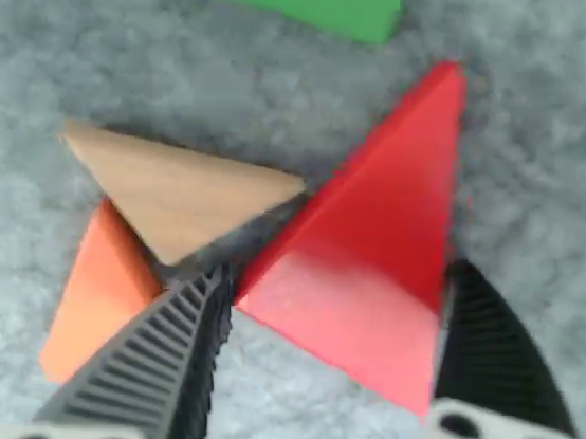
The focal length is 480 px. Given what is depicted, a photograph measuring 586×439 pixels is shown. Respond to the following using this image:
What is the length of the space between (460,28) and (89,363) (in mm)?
93

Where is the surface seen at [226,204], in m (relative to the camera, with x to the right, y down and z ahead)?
(-0.013, -0.003, 0.096)

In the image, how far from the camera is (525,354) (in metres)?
0.090

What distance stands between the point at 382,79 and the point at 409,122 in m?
0.012

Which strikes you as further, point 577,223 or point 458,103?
point 577,223

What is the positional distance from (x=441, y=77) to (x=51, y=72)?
74 millimetres

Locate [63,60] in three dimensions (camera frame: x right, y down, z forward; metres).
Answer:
(-0.044, -0.031, 0.091)

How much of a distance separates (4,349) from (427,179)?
11.3cm

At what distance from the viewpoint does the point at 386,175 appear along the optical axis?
0.095 m

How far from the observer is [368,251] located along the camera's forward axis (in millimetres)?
103

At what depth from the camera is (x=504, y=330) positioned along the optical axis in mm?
96

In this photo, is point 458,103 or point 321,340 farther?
point 321,340

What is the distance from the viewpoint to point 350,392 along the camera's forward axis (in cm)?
13.7

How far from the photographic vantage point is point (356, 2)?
7.9 cm

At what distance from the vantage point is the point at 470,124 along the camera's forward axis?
10.1 centimetres

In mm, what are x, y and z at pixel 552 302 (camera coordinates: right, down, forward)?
(66, 21, 124)

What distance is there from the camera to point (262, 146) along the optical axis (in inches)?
3.97

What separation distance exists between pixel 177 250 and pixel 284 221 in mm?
25

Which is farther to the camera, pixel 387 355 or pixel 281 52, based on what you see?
pixel 387 355

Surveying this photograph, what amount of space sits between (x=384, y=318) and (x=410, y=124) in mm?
46

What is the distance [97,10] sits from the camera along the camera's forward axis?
8.7 centimetres
